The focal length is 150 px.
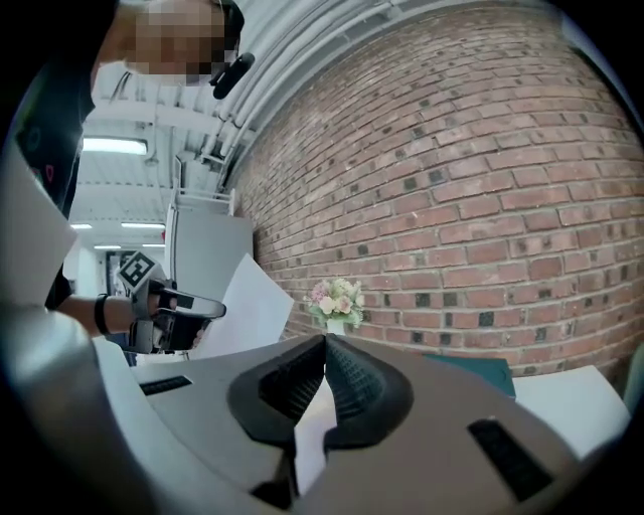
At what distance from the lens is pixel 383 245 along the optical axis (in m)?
0.483

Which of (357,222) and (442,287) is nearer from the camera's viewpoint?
(442,287)

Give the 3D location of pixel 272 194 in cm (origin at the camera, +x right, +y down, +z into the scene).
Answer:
(-37.6, -46.5, 99.8)

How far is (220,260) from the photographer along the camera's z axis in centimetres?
85.8

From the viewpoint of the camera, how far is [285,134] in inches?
36.23

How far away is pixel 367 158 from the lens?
50.8 cm

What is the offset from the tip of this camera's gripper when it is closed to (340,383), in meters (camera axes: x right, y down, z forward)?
(0.017, 0.029, -0.024)

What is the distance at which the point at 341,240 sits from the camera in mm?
599

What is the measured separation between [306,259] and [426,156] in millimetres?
645

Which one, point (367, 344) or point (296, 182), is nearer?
point (367, 344)

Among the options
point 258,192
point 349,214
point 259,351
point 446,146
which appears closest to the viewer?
point 259,351

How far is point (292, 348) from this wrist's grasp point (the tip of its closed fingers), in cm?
2.7

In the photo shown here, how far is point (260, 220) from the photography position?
3.694 feet

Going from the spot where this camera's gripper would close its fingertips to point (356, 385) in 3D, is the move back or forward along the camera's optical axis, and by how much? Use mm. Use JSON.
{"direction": "back", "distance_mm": 38}

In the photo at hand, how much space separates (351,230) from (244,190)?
1473 millimetres

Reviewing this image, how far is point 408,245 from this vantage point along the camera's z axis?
0.429 metres

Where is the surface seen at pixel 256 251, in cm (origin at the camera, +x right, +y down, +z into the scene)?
(-56.3, -6.2, 117.2)

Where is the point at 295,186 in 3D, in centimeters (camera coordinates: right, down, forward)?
(-17.0, -42.3, 81.3)

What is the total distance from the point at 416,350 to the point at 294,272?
0.660 meters

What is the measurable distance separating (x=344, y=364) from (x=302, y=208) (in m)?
0.774

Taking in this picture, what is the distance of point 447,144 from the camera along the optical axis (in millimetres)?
319

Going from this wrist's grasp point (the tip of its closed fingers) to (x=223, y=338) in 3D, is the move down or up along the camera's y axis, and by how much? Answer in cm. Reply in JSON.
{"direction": "down", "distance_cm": 7.4}

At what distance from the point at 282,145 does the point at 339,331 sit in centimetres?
123.1

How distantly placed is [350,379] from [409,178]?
1.771 feet

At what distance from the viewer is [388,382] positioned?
0.164 feet

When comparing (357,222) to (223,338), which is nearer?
(223,338)

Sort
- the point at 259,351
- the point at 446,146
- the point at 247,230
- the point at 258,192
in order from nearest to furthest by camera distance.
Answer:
the point at 259,351, the point at 446,146, the point at 247,230, the point at 258,192
